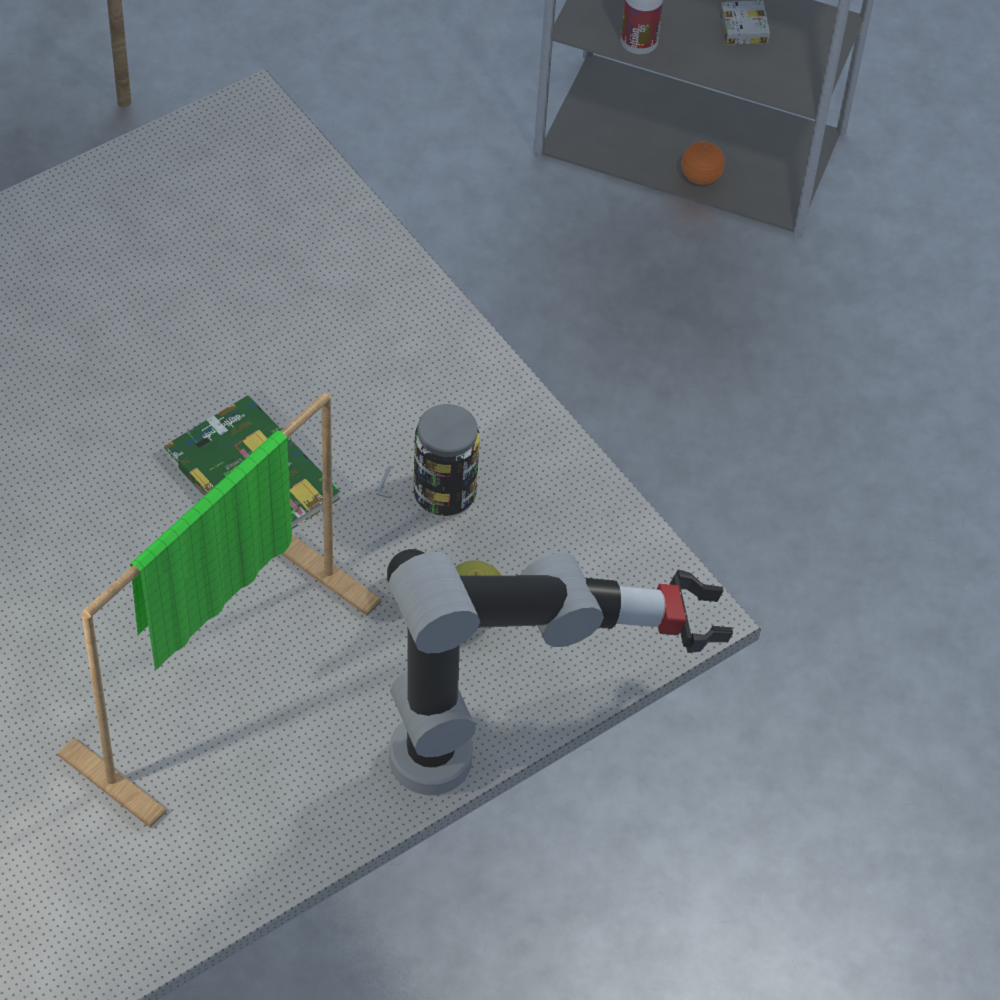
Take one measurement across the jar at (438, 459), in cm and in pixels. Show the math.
True size ≈ 8.4 cm
Endpoints: (414, 458), (477, 461)
Size in pixels = √((477 − 414)² + (461 − 458)²) = 63 px
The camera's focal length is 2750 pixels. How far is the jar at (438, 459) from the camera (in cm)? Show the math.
Depth = focal length × true size ÷ size in pixels = 2750 × 8.4 ÷ 63 = 366.7 cm
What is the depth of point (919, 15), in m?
5.637
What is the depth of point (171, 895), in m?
3.400
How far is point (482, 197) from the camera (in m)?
5.300
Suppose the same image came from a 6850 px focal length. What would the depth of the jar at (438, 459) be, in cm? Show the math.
Depth = focal length × true size ÷ size in pixels = 6850 × 8.4 ÷ 63 = 913.3 cm
